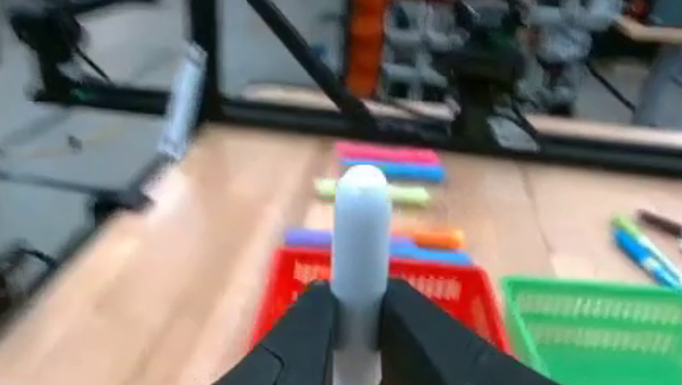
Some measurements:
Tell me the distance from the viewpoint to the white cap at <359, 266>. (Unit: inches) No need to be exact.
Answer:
4 inches.
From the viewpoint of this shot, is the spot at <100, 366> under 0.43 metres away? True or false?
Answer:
True.
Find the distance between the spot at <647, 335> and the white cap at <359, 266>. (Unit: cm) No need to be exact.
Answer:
37 centimetres.
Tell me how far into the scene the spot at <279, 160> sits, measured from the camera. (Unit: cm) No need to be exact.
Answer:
63 centimetres.
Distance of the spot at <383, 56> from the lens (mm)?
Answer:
2461 millimetres.
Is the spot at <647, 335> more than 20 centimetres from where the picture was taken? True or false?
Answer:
True.
